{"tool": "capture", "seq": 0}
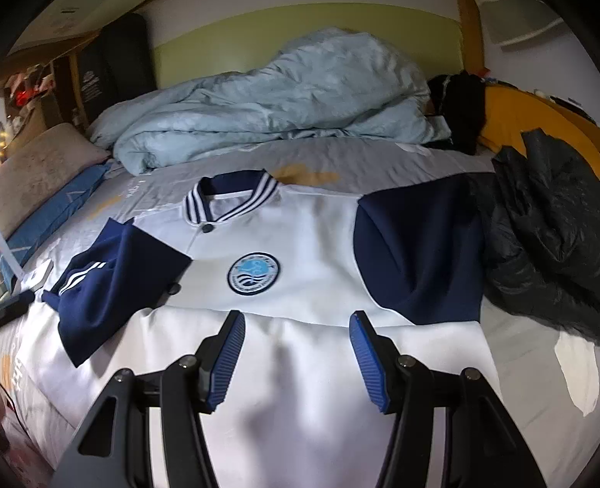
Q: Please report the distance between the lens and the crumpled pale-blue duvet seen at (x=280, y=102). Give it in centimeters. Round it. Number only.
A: 56
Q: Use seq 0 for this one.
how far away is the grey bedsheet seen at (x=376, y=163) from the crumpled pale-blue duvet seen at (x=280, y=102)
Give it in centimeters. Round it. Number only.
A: 33
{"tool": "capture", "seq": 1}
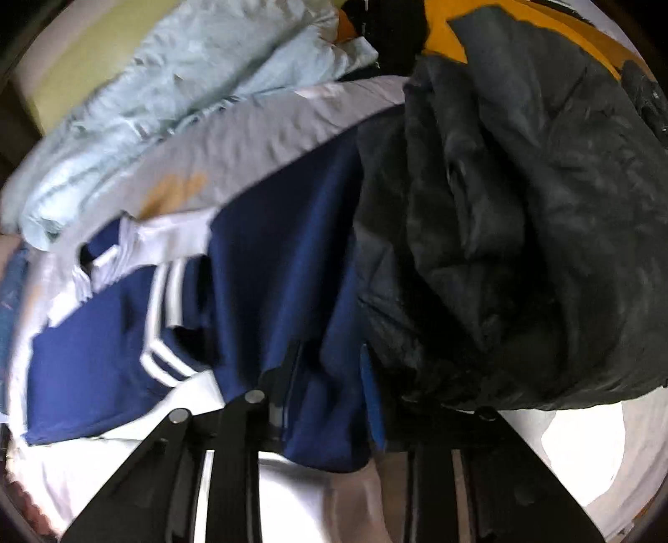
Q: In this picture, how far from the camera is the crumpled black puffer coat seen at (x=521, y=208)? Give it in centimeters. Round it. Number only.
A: 6
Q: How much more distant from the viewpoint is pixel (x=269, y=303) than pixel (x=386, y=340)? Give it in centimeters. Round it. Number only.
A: 7
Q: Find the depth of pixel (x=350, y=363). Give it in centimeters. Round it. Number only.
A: 11
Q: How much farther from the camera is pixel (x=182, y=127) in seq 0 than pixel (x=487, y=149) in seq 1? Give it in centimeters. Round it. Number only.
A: 50
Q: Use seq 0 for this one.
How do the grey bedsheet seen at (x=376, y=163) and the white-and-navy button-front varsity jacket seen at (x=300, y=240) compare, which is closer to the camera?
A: white-and-navy button-front varsity jacket
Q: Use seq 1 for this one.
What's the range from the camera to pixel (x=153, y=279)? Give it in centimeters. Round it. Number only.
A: 17
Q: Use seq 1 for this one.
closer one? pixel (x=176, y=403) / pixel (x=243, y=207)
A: pixel (x=176, y=403)
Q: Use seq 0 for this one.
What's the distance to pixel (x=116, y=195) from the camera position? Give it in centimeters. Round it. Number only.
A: 56
